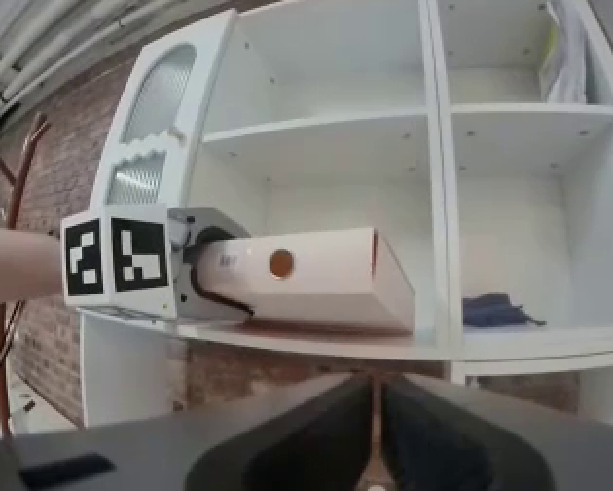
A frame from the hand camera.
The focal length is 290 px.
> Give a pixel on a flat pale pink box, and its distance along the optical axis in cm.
(x=318, y=265), 27.1cm
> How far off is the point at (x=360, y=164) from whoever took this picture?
53.2cm
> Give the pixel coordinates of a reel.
I can't find the reel in this picture.
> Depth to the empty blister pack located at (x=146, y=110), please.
I can't see the empty blister pack here.
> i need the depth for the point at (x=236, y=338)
40.1cm
